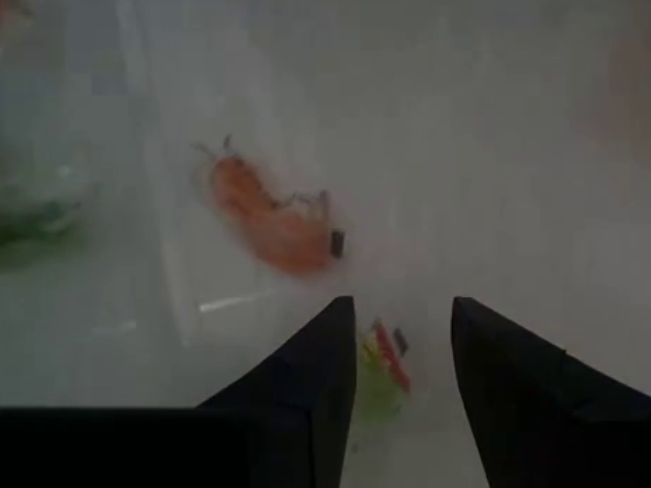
Query: Which side of the orange candy @ column 270, row 222 is the small red-and-green candy @ column 387, row 365 on in the image, left or right? Return JSON.
Result: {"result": "right"}
Query: Where is the orange candy @ column 270, row 222 vertically in the frame compared to the small red-and-green candy @ column 387, row 365, up or down? Return JSON.
Result: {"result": "up"}
